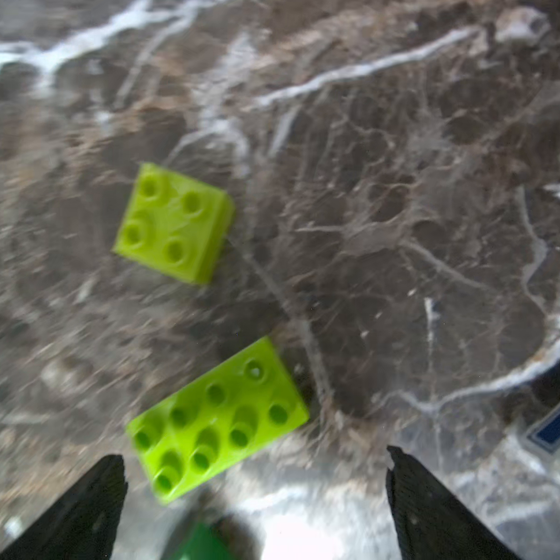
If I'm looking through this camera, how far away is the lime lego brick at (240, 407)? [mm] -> 112 millimeters.
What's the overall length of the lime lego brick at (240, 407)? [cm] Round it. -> 6 centimeters.
